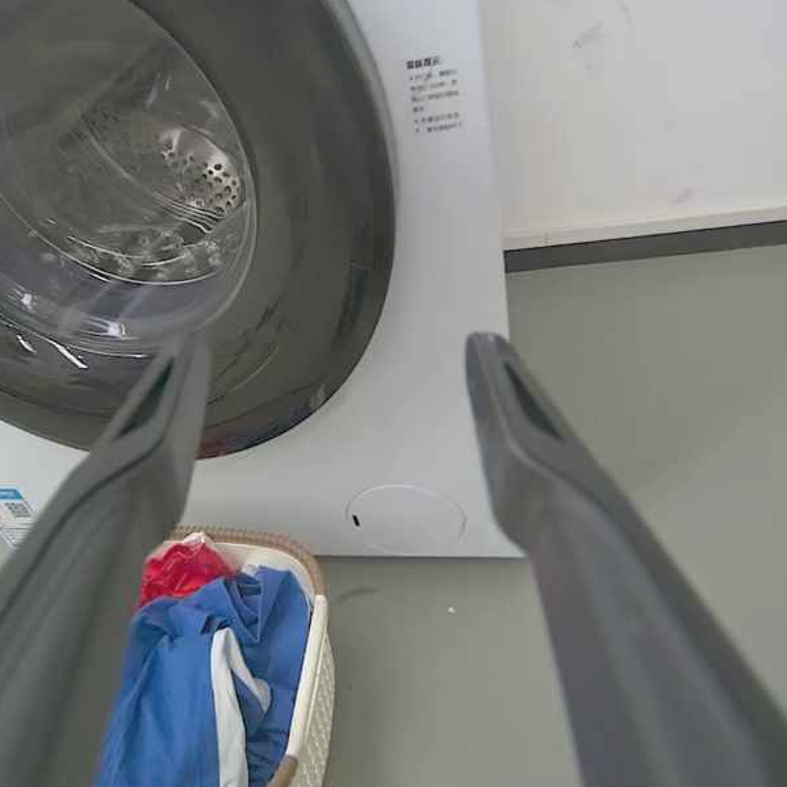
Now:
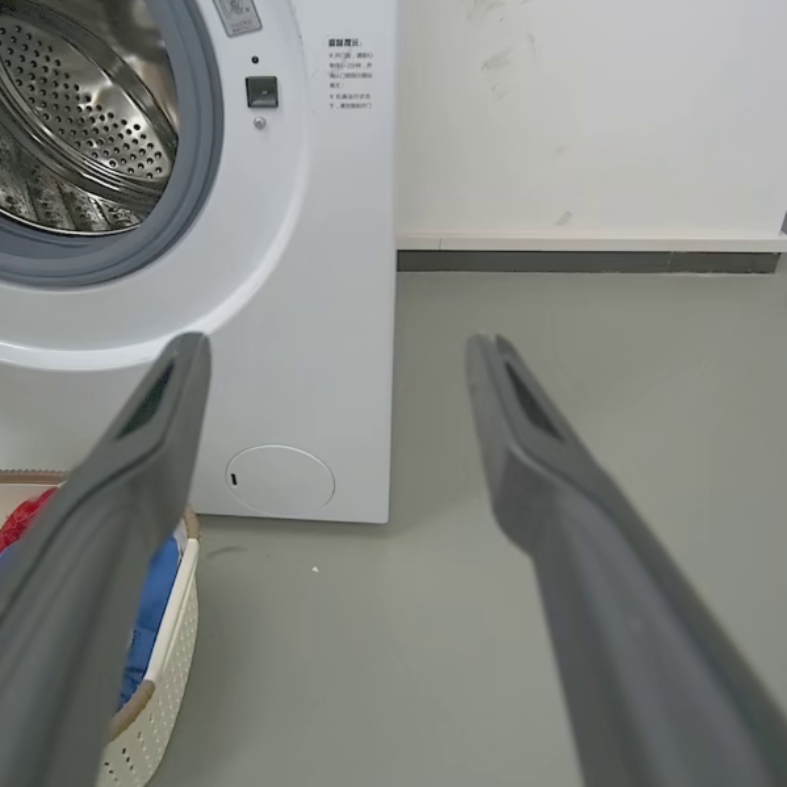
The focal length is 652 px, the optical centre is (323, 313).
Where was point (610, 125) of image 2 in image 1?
[726, 87]
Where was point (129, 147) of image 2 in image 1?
[213, 186]
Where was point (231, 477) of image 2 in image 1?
[353, 519]
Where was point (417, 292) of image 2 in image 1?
[530, 294]
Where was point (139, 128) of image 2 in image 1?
[221, 167]
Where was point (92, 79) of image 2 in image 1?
[171, 127]
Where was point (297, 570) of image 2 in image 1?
[431, 611]
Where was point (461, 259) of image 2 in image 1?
[571, 253]
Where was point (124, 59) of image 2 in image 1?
[199, 104]
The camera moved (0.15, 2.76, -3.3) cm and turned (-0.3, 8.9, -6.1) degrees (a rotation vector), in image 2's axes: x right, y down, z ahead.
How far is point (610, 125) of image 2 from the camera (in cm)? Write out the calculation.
Match in image 1: (726, 87)
Lens distortion: small
Without the rotation = (726, 87) rotated by (0.3, -8.9, 6.1) degrees = (617, 137)
Parallax in y = 137 - 125 = 12 px
Pixels from centre = 137 - 313 = -176 px
Depth = (focal length * move down - pixels from centre * move ahead) / parallax = (652 * 2.76 - (-176) * (-3.3)) / 12 = (1799.52 - 580.8) / 12 = 1218.72 / 12 = 101.6 cm
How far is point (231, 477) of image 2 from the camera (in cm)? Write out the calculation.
Match in image 1: (353, 519)
Lens distortion: small
Without the rotation = (353, 519) rotated by (0.3, -8.9, 6.1) degrees = (230, 513)
Parallax in y = 513 - 477 = 36 px
Pixels from centre = 513 - 313 = 200 px
Depth = (focal length * move down - pixels from centre * move ahead) / parallax = (652 * 2.76 - 200 * (-3.3)) / 36 = (1799.52 - (-660)) / 36 = 2459.52 / 36 = 68.3 cm
